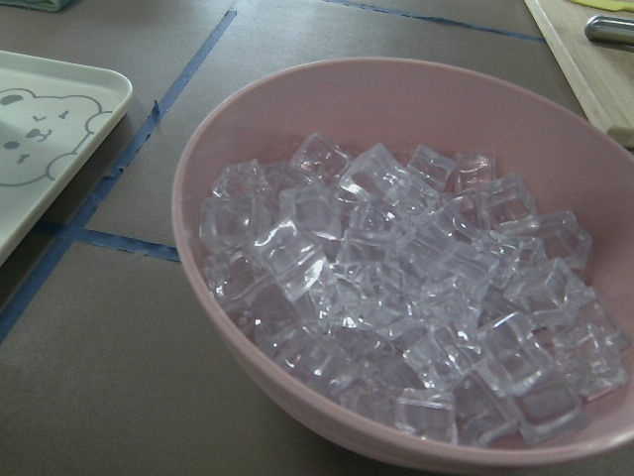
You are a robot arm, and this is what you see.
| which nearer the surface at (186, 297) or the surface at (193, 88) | the surface at (186, 297) |
